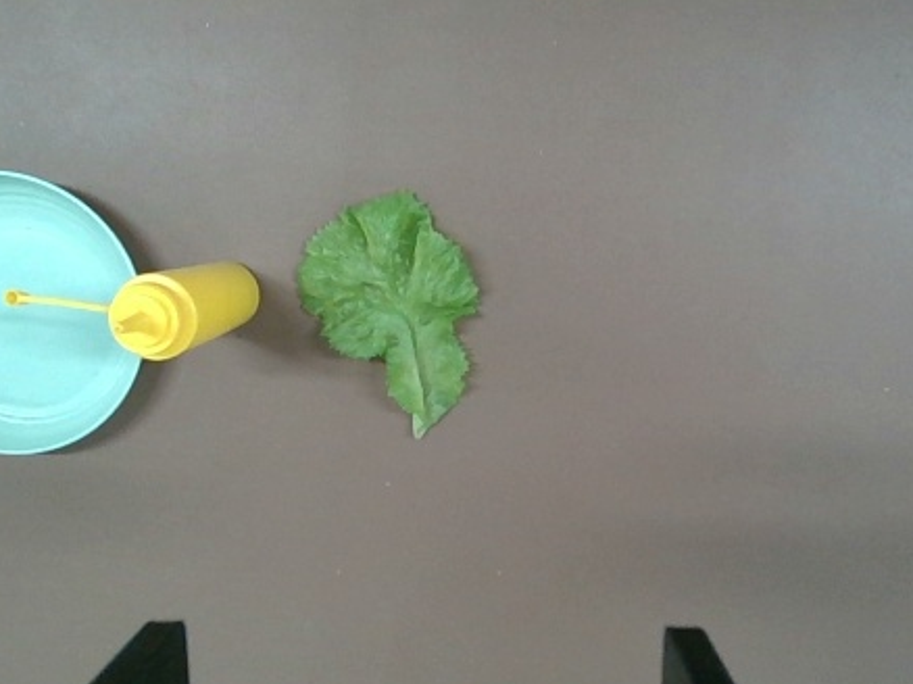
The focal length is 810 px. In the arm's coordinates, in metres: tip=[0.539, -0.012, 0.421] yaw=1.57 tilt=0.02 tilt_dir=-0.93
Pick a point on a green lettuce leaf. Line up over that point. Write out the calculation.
Green lettuce leaf: at (386, 284)
Going straight down, the gripper lands at: (474, 361)
Gap right in the image ≈ -0.060 m
Gap up in the image ≈ 0.056 m
Image right, in the arm's axes = (cos(yaw), sin(yaw)) = (cos(1.57), sin(1.57)) = (0.001, 1.000)
Image up, in the arm's axes = (-sin(yaw), cos(yaw)) = (-1.000, 0.001)
Move = gap right × image right + gap up × image up = -0.060 × (0.001, 1.000) + 0.056 × (-1.000, 0.001) = (-0.056, -0.060) m
Target = tip + move = (0.539, -0.012) + (-0.056, -0.060) = (0.483, -0.072) m
Distance to move = √((-0.056)² + (-0.060)²) = 0.082 m
Lined up to begin with (within 0.02 m)? 0.082 ≥ 0.02, so no
